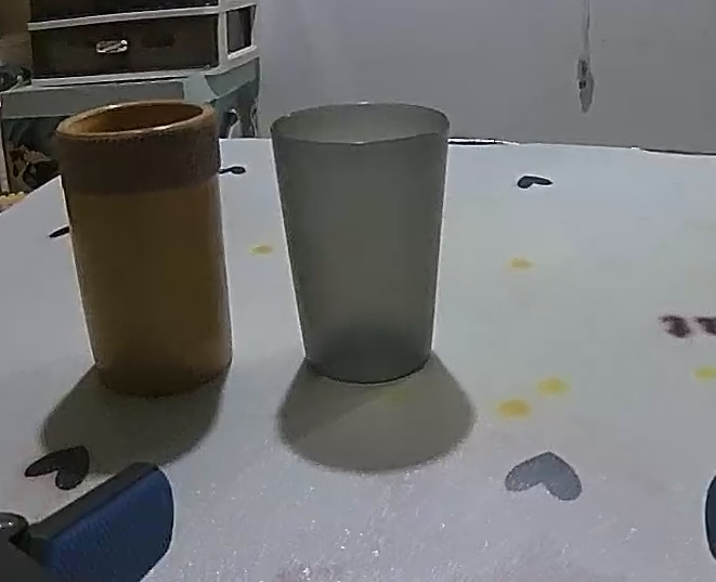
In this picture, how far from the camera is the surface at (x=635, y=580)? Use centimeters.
23.7
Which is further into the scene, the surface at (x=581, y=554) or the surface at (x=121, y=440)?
surface at (x=121, y=440)
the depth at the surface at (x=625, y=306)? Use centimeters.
41.5
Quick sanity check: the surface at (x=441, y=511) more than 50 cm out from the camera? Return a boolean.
False
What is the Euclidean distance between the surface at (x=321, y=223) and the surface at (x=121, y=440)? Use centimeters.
12.2
